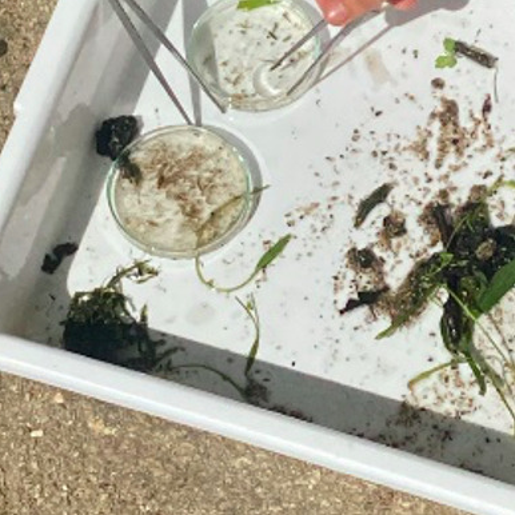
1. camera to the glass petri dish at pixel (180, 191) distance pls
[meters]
Approximately 1.25 m
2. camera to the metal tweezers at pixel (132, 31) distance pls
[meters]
Approximately 1.22 m
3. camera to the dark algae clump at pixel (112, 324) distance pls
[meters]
Approximately 1.21 m
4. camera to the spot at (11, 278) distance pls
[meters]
Approximately 1.19 m
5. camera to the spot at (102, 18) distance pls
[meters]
Approximately 1.22 m
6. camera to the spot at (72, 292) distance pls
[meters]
Approximately 1.22 m
